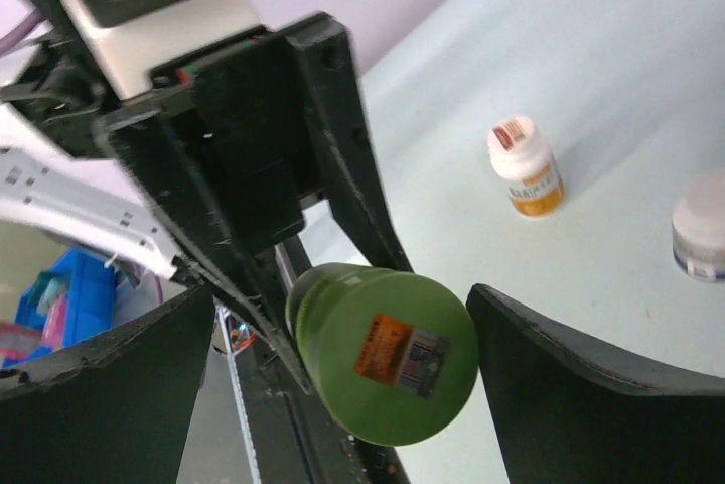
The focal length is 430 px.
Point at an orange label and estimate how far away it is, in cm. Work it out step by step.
Location: (390, 333)
Edge pixels: (373, 379), (395, 319)
Size in pixels = √((395 − 373)² + (379 − 319)²) = 64 px
True size ≈ 1.8 cm
Distance from the camera = focal length × true size ÷ size in pixels = 430 × 1.8 ÷ 64 = 12.1 cm
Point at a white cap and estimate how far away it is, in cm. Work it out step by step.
Location: (719, 211)
Edge pixels: (718, 169), (718, 246)
Size in pixels = 246 − 169 = 77 px
True size ≈ 5.0 cm
Distance from the camera = focal length × true size ÷ size in pixels = 430 × 5.0 ÷ 77 = 27.9 cm
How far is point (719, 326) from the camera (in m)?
0.311
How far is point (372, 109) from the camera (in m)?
0.667
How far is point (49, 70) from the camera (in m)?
0.252
